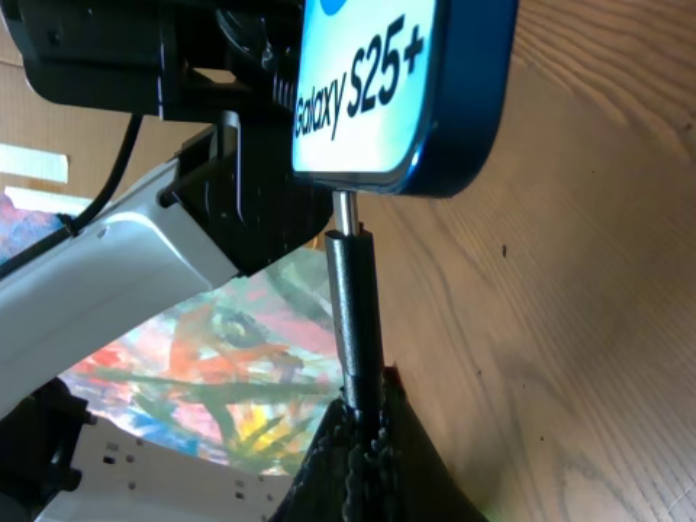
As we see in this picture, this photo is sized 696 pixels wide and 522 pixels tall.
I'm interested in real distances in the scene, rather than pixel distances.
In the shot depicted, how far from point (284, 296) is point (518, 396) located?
705 mm

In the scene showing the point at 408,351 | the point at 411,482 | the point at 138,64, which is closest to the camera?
the point at 411,482

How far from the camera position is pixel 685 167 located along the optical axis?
30.1 cm

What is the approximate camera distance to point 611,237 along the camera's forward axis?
1.131ft

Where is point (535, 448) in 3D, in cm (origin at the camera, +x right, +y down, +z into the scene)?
(15.2, 15.2, 37.7)

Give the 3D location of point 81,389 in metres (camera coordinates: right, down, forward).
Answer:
(-0.619, 0.299, 1.099)

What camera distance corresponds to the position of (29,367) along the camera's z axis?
9.20 inches

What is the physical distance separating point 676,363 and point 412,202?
41.6cm

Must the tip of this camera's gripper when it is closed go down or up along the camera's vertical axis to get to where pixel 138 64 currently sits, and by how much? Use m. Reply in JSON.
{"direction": "up", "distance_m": 0.109}

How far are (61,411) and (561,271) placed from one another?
384 mm

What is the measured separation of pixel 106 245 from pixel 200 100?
0.252 feet

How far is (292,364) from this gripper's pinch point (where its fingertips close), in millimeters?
1088

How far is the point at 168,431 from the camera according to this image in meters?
1.226

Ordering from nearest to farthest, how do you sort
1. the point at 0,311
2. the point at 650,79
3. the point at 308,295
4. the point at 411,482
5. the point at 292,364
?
the point at 411,482
the point at 0,311
the point at 650,79
the point at 308,295
the point at 292,364

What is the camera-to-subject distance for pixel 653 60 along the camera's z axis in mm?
336

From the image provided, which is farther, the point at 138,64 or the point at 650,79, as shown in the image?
the point at 650,79

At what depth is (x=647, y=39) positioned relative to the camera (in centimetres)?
34.5

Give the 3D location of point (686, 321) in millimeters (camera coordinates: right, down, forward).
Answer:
(209, 37, 284)

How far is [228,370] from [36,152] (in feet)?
2.009

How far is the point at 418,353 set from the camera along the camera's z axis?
0.576 meters

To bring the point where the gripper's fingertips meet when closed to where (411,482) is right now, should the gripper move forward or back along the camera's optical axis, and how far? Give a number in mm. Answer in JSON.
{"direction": "back", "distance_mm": 30}

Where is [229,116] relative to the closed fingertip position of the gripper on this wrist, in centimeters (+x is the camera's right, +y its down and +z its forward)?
(-5.1, -9.5, 10.4)

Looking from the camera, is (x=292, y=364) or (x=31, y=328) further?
(x=292, y=364)

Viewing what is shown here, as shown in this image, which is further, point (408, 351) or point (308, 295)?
point (308, 295)

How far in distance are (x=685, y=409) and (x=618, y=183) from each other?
164 millimetres

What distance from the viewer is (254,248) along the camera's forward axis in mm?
217

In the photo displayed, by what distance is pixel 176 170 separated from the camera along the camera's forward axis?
225 mm
